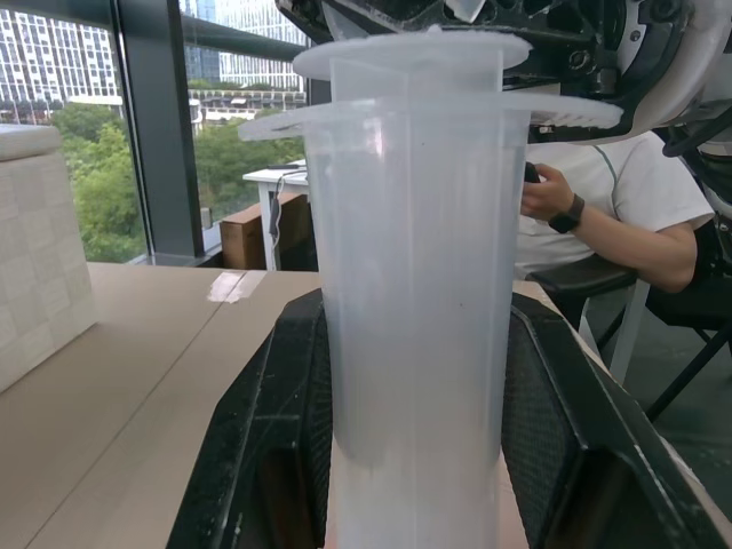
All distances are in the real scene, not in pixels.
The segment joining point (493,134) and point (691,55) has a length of eleven centimetres.
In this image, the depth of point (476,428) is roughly eight centimetres.
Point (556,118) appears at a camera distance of seven centimetres.
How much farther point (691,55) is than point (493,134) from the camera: seven centimetres.
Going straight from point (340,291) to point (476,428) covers three centimetres.
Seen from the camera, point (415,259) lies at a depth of seven centimetres.
